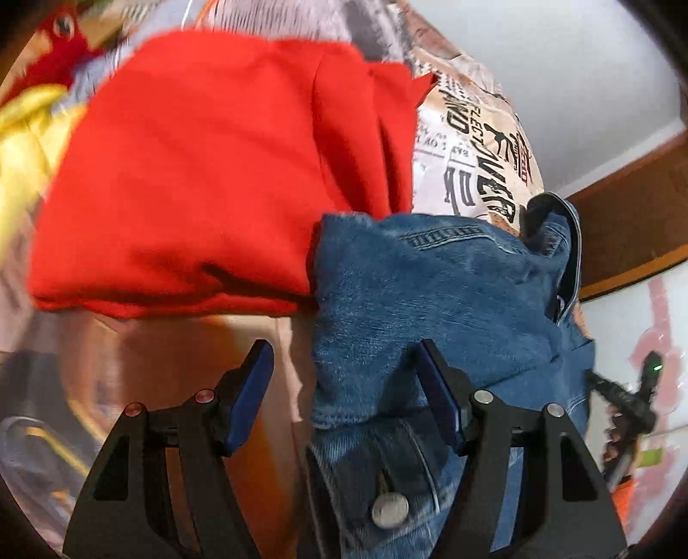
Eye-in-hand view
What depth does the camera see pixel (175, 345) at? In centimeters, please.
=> 11.2
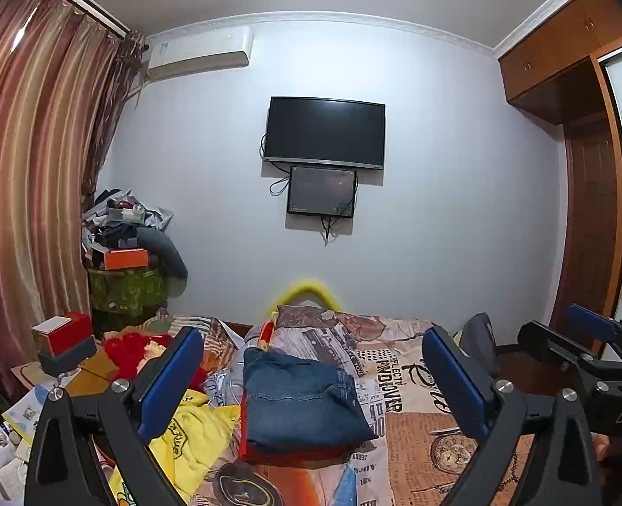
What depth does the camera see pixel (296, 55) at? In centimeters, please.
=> 146.8
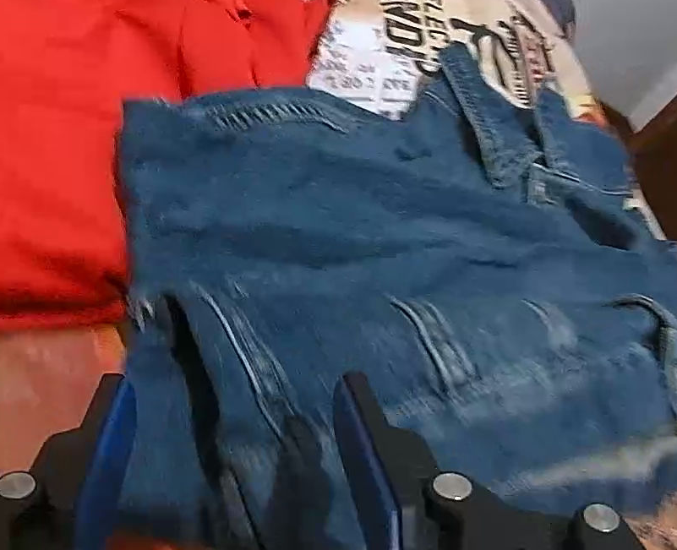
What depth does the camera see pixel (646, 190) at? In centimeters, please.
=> 193.7
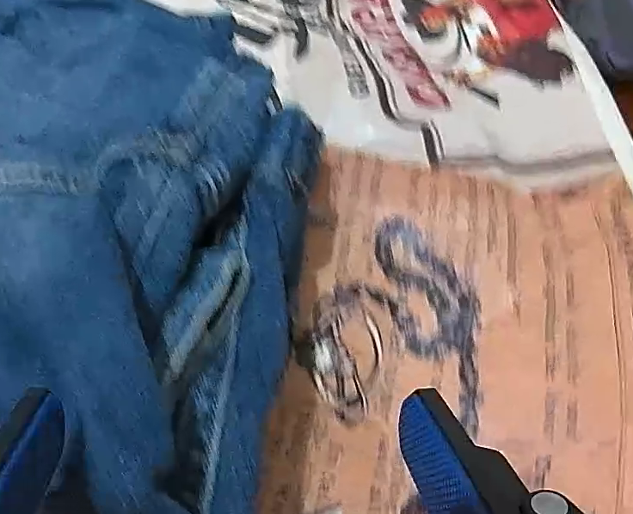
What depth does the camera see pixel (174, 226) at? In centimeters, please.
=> 17.8
